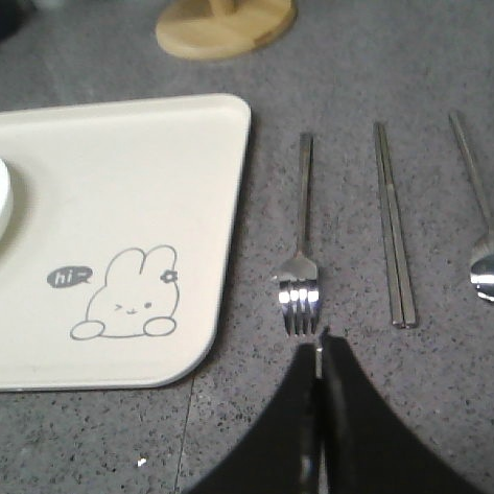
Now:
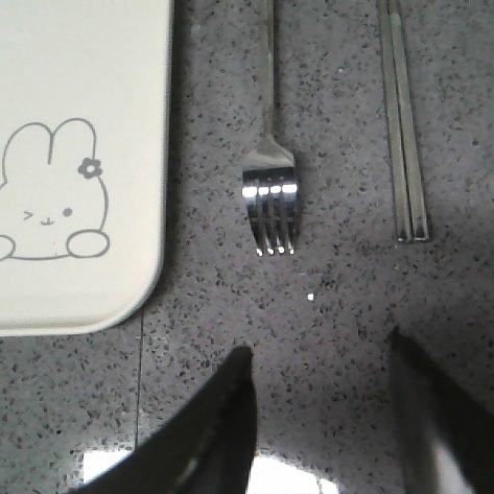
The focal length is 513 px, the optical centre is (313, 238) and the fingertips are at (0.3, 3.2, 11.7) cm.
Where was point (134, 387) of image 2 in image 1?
[180, 434]
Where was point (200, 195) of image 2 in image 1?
[246, 295]
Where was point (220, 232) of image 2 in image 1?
[259, 320]
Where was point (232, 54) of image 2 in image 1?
[277, 208]
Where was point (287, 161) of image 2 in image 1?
[312, 271]
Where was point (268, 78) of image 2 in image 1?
[301, 222]
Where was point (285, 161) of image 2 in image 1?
[311, 271]
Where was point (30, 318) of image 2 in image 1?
[108, 376]
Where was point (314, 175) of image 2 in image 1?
[331, 282]
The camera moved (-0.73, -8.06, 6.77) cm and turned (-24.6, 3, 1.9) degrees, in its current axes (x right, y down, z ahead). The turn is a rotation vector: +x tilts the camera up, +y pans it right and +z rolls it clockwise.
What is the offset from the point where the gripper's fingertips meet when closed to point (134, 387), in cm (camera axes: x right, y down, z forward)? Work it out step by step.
Same point in image 1: (180, 434)
Lens distortion: small
With the camera's turn undone = (180, 434) rotated by (24.6, -3, -1.9) degrees = (163, 210)
Disparity in y = 210 - 387 = -177 px
Pixels from centre = 210 - 238 = -28 px
Depth = (focal length × move down - pixels from centre × move ahead) / disparity = (513 × (-8.06) - (-28) × 6.77) / (-177) = (-4134.78 - (-189.56)) / (-177) = -3945.22 / (-177) = 22.3 cm
Right of the camera = (x - centre x) × depth / focal length = (134 - 313) × 22.3 / 513 = -7.8 cm
Down from the camera = (y - centre y) × depth / focal length = (387 - 238) × 22.3 / 513 = 6.5 cm
From the fingertips = (right, down, depth) - fingertips = (-7.8, 6.5, 22.3) - (0.3, 3.2, 11.7) = (-8.1, 3.3, 10.6) cm
Between the fingers? no
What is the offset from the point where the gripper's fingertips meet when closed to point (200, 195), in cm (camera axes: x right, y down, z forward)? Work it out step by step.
Same point in image 1: (246, 295)
Lens distortion: small
With the camera's turn undone = (246, 295) rotated by (24.6, -3, -1.9) degrees = (213, 71)
Disparity in y = 71 - 195 = -124 px
Pixels from centre = 71 - 238 = -167 px
Depth = (focal length × move down - pixels from centre × move ahead) / disparity = (513 × (-8.06) - (-167) × 6.77) / (-124) = (-4134.78 - (-1130.59)) / (-124) = -3004.19 / (-124) = 24.2 cm
Right of the camera = (x - centre x) × depth / focal length = (200 - 313) × 24.2 / 513 = -5.3 cm
Down from the camera = (y - centre y) × depth / focal length = (195 - 238) × 24.2 / 513 = -2.0 cm
From the fingertips = (right, down, depth) - fingertips = (-5.3, -2.0, 24.2) - (0.3, 3.2, 11.7) = (-5.6, -5.2, 12.5) cm
Between the fingers? no
